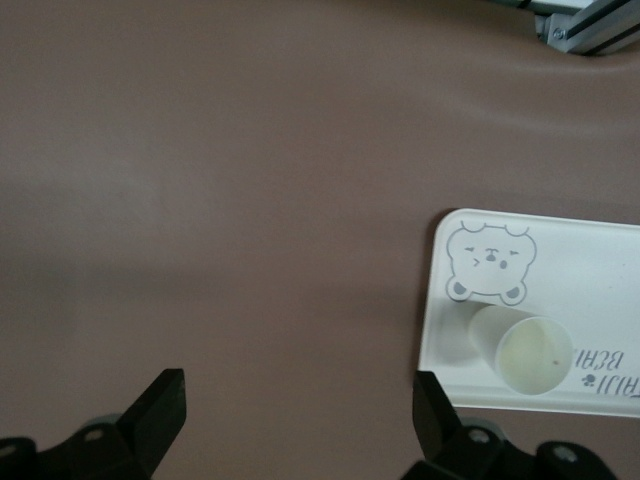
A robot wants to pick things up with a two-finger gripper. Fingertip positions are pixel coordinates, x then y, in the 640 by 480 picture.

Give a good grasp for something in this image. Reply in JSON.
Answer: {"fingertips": [[491, 381], [540, 306]]}

